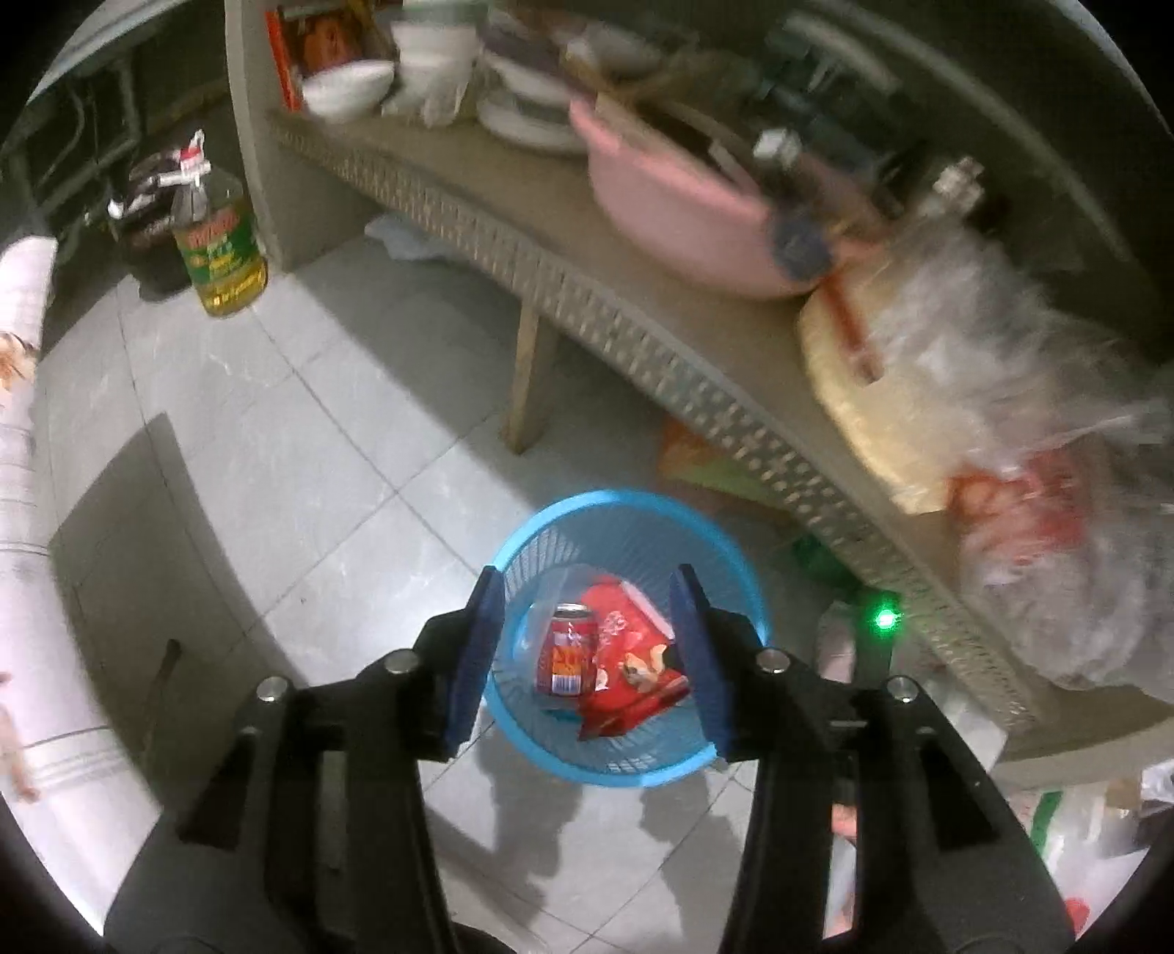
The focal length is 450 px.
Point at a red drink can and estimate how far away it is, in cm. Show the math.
Position in the image: (572, 634)
Opposite edges: (541, 649), (595, 653)
Span in pixels = sqrt((595 - 541)^2 + (653 - 649)^2) = 54 px
True span ≈ 5.7 cm
Depth = focal length * true span / span in pixels = 450 * 5.7 / 54 = 47.5 cm
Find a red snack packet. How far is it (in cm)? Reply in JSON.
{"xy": [637, 687], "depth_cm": 44.7}
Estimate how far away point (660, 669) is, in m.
0.455
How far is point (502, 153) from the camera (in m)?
0.363
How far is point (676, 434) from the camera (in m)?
0.546
